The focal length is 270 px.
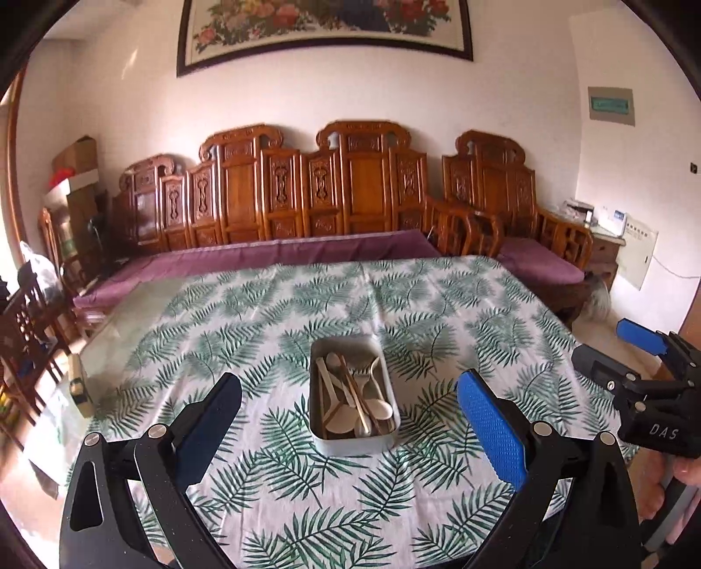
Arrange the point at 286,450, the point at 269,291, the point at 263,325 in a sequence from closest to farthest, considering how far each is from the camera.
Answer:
the point at 286,450, the point at 263,325, the point at 269,291

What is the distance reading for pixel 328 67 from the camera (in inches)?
42.77

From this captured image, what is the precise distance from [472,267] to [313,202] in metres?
0.918

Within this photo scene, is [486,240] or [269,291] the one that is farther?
[486,240]

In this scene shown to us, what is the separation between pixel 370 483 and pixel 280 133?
5.057 feet

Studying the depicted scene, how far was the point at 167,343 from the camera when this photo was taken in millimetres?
534

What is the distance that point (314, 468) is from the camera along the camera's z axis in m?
0.317

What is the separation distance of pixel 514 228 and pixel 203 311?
5.684 ft

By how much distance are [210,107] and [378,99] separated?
982mm

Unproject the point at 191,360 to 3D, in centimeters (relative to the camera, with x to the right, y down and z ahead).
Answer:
(-33.9, 13.3, 49.2)

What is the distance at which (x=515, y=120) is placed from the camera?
48.21 inches

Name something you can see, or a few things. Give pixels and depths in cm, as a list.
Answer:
- grey rectangular tray (351, 442): 31.0 cm
- carved wooden bench (351, 197): 139.4 cm
- leaf-print tablecloth (281, 307): 65.9 cm

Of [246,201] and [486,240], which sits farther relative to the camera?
[246,201]

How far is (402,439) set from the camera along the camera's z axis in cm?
35.4

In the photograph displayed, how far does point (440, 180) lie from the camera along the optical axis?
142.5 centimetres

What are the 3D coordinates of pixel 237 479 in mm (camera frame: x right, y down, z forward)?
(-159, 255, 291)

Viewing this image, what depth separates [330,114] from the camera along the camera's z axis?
4.047 feet

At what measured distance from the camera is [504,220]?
1447mm
